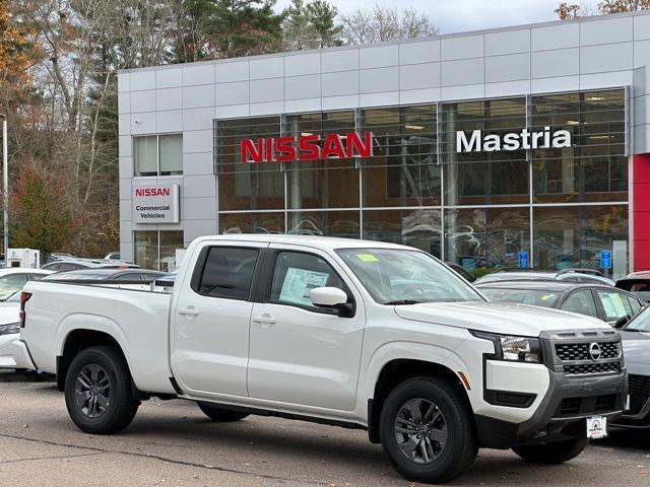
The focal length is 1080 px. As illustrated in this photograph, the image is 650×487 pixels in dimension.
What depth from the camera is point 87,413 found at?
1027 centimetres

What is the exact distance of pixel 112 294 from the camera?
10.1 m

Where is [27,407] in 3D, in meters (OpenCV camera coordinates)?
(-3.37, 1.86, 12.26)

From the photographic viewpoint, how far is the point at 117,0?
214 ft

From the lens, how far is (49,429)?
1051 cm

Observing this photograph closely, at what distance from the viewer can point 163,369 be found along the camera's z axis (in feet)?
31.4

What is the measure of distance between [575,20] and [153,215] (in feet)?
61.3

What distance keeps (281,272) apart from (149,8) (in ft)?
197

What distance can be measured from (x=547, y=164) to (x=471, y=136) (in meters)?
2.76

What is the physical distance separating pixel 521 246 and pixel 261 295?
2840cm

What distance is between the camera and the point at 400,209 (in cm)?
3878

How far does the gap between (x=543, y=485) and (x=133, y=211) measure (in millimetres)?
38152

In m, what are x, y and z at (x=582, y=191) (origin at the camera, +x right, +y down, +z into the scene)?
(8.46, -1.72, 35.44)

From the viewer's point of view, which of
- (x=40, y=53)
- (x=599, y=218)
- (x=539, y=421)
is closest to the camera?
(x=539, y=421)

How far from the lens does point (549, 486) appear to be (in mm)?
8125

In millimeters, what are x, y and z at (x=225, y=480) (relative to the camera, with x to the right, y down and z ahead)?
(-741, 1774, 8070)

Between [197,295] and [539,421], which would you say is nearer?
[539,421]

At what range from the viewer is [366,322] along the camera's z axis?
27.5 feet

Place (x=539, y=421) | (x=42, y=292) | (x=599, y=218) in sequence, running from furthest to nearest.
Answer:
(x=599, y=218) → (x=42, y=292) → (x=539, y=421)

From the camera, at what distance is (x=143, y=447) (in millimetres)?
9531

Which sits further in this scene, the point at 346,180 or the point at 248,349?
the point at 346,180

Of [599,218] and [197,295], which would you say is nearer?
[197,295]

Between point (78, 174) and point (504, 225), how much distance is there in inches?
1344
